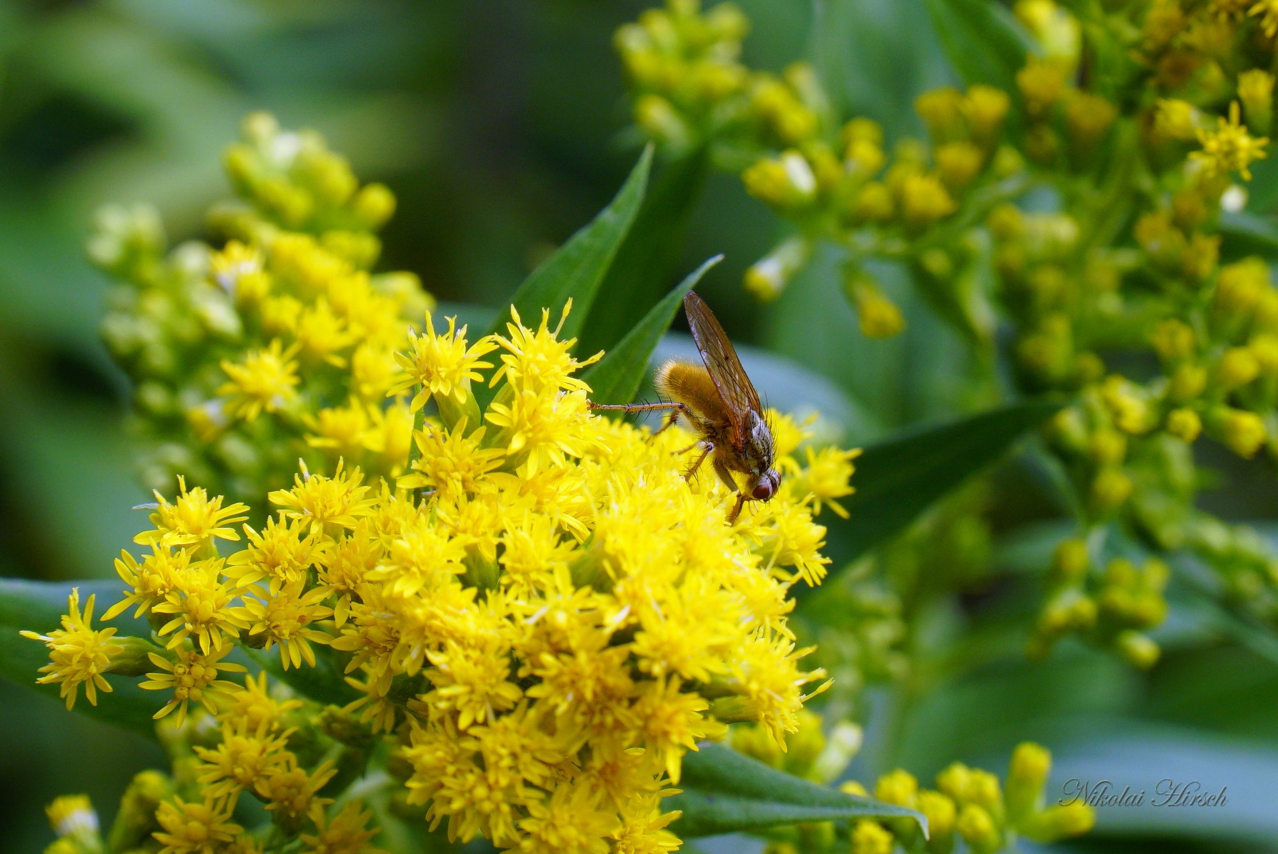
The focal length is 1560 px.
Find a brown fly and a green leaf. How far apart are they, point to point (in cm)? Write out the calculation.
Brown fly: pixel (715, 409), depth: about 7.1 cm
Green leaf: pixel (759, 798), depth: about 6.3 cm
Difference in the image plane: about 1.6 cm
Depth difference = 7.1 - 6.3 = 0.8 cm
Straight-line distance = sqrt(difference in the image plane^2 + depth difference^2) = sqrt(1.6^2 + 0.8^2) = 1.8 cm
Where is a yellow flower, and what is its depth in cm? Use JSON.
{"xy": [76, 653], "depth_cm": 6.2}
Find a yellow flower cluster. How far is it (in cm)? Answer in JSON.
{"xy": [262, 321], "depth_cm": 7.8}
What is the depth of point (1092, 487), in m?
0.084
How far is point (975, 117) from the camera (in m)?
0.082
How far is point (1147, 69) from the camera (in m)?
0.078
